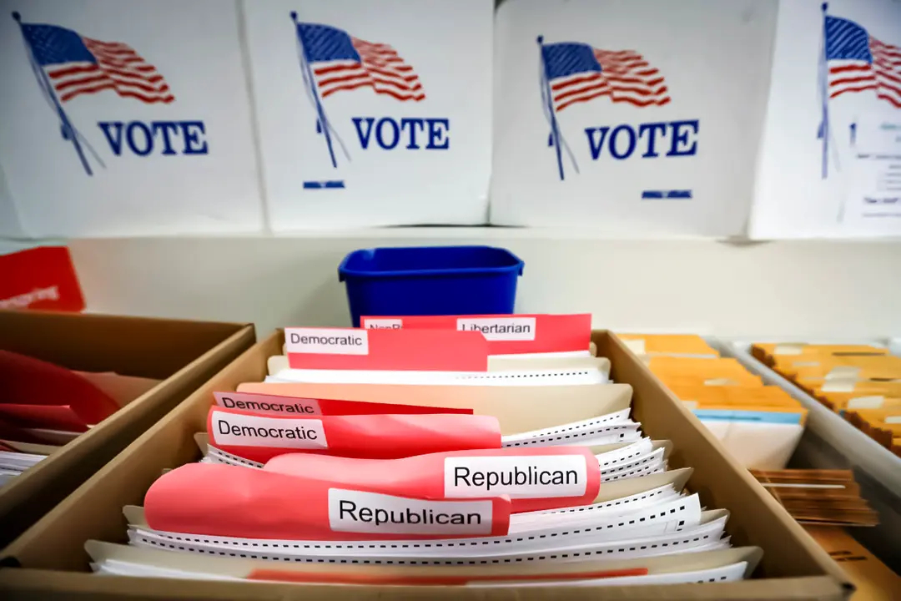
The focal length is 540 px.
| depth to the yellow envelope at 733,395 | 60.0 cm |
